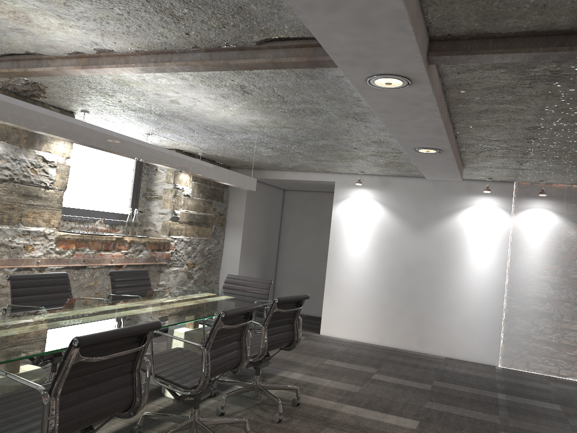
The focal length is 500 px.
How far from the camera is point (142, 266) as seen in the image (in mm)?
5519

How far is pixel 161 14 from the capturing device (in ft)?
7.08

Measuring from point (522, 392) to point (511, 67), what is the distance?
1660 mm

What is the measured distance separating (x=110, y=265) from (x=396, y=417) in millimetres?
3088

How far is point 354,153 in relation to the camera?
5.02 m

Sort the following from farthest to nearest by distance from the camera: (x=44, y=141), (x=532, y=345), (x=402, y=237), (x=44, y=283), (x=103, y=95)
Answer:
1. (x=402, y=237)
2. (x=44, y=141)
3. (x=103, y=95)
4. (x=44, y=283)
5. (x=532, y=345)

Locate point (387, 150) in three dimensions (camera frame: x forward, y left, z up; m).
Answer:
(4.72, -0.93, 0.62)

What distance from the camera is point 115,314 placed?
2.87m

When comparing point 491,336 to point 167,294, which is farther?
point 491,336

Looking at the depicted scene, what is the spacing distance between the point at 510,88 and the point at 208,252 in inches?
192

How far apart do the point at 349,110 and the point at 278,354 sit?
2.91m

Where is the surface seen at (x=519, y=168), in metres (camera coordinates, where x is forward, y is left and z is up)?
(4.93, -2.28, 0.47)

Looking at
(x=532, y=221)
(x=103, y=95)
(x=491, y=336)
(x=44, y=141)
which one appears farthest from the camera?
(x=491, y=336)

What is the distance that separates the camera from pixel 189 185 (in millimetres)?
6272

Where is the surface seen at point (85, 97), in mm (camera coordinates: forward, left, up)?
(3821, 1549, 911)

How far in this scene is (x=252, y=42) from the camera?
236 centimetres

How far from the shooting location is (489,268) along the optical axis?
588 cm

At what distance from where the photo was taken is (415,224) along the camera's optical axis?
6237 mm

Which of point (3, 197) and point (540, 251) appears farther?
point (3, 197)

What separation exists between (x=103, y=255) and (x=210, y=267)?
214cm

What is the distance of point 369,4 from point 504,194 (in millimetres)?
4890

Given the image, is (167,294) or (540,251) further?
(167,294)

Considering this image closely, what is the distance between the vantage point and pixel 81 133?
259 centimetres
